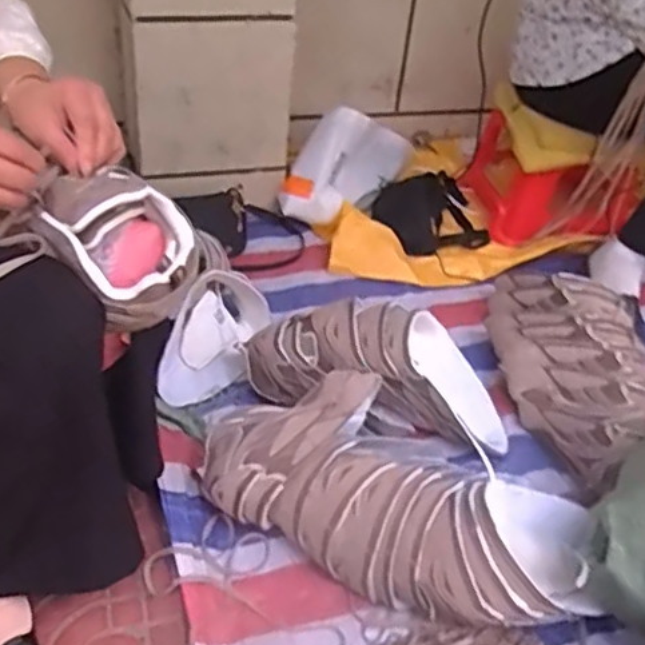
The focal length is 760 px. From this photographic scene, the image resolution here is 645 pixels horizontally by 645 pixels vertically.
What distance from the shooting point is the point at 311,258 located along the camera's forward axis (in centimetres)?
153.3

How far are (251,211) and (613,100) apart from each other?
0.716 metres

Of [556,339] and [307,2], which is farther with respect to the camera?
[307,2]

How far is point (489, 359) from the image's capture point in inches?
53.05

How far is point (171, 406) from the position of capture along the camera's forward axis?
115.3cm

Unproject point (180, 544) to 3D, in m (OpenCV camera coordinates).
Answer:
(-0.180, 0.283, 0.961)

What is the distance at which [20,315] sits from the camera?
63.5 cm

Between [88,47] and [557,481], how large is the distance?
1222mm

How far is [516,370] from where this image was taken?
1.239 metres

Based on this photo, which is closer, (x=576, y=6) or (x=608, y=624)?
(x=608, y=624)

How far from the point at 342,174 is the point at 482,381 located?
20.75 inches

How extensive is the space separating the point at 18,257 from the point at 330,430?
44.6cm

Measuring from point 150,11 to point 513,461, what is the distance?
0.986 m

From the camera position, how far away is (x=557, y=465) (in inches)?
45.51

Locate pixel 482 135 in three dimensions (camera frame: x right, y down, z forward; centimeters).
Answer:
(37.3, -43.5, 177.8)

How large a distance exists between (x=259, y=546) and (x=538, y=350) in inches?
21.52

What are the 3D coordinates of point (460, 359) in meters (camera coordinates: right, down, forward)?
(0.230, 0.063, 1.276)

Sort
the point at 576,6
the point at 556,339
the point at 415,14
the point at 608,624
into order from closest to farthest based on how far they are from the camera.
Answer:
the point at 608,624 < the point at 556,339 < the point at 576,6 < the point at 415,14

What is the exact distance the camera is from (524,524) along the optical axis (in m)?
0.990

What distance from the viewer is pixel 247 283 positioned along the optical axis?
1.290 meters

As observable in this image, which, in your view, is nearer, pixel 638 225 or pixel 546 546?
pixel 546 546

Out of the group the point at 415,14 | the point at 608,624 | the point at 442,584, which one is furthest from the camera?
the point at 415,14

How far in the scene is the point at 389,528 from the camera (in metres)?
0.912
